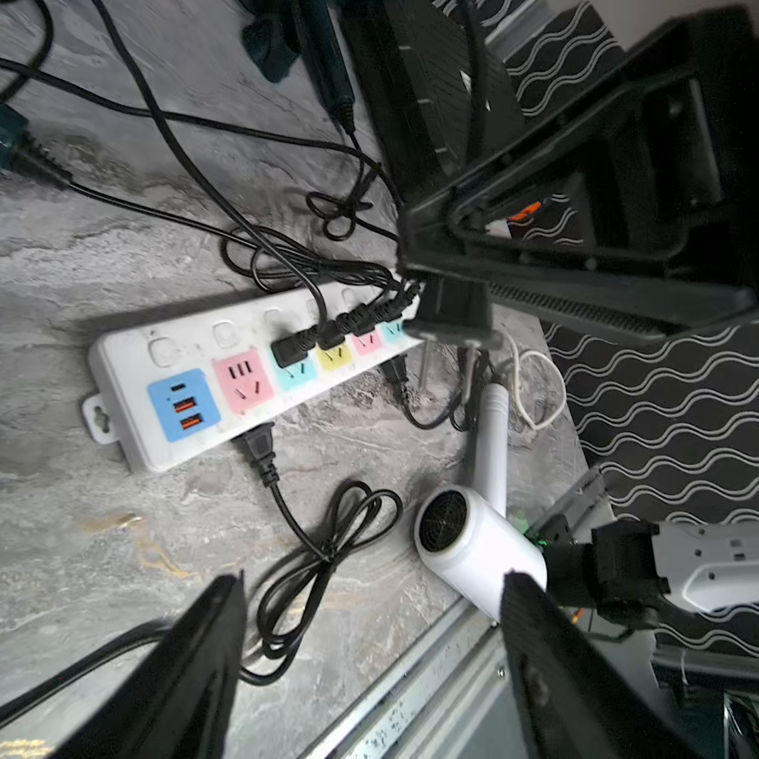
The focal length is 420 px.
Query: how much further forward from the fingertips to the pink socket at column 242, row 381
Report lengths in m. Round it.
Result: Approximately 0.18 m.
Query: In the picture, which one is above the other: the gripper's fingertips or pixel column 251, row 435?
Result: Pixel column 251, row 435.
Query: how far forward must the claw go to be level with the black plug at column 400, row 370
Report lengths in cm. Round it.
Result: Approximately 30 cm.
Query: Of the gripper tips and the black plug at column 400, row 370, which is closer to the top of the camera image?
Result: The black plug at column 400, row 370.
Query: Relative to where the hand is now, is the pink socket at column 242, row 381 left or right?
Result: Left.
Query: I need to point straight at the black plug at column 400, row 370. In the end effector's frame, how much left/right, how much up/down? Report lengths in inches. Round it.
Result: Right 1 in; down 4 in.
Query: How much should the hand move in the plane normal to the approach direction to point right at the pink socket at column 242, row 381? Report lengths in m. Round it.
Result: Left 0.09 m; down 0.05 m.
